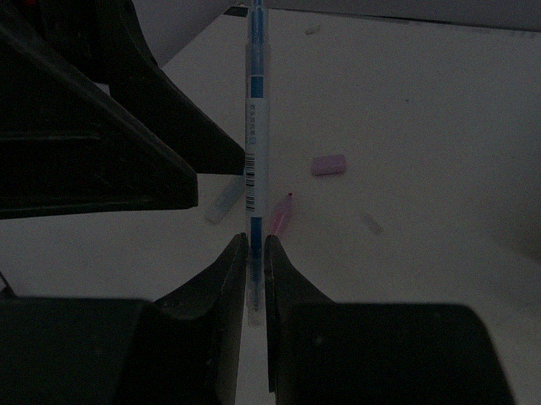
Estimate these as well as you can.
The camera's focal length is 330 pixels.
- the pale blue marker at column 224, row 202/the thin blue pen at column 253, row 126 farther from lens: The pale blue marker
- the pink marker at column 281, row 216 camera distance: 39.6 cm
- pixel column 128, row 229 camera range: 47.1 cm
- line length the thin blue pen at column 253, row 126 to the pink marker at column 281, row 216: 26.9 cm
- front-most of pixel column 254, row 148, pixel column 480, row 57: Pixel column 254, row 148
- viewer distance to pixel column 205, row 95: 59.6 cm
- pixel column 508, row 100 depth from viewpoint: 41.0 cm
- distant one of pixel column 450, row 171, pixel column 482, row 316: Pixel column 450, row 171
